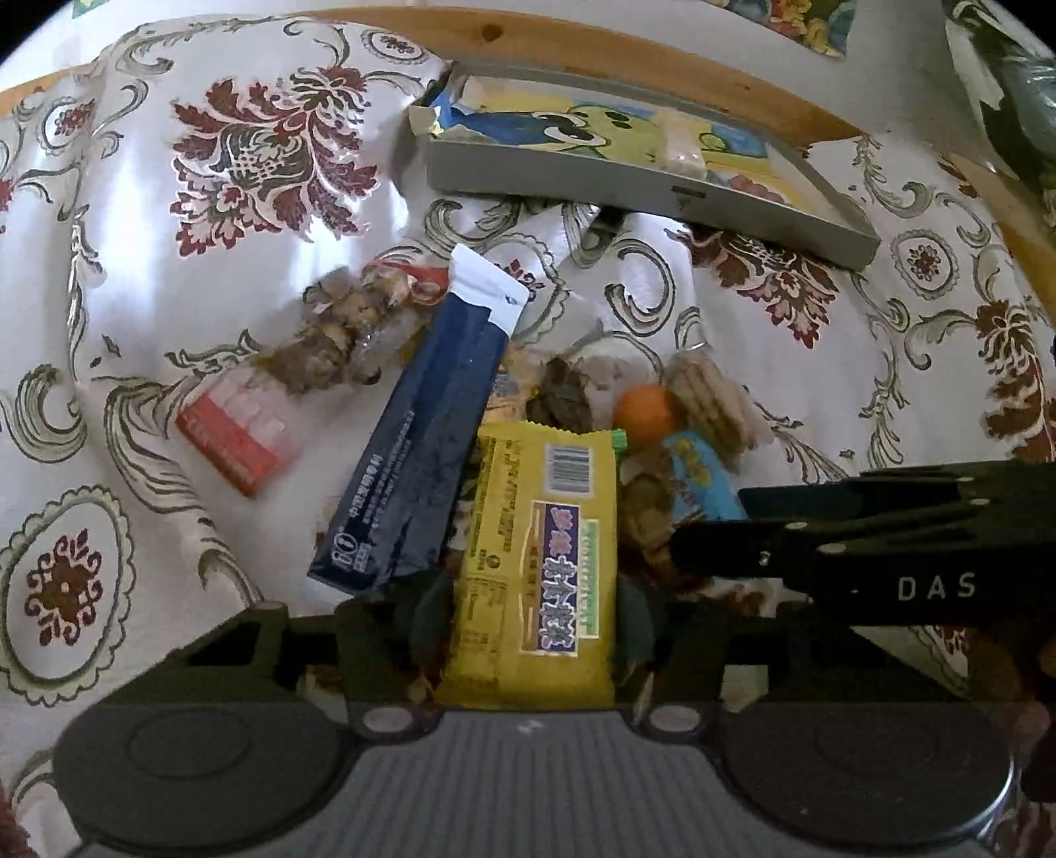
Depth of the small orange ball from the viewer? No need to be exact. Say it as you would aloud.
Twenty-one centimetres.

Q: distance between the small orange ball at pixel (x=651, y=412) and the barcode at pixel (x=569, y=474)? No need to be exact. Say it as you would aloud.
Six centimetres.

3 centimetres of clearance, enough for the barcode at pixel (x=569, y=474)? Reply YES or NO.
YES.

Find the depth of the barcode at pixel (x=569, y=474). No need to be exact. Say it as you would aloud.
Seventeen centimetres.

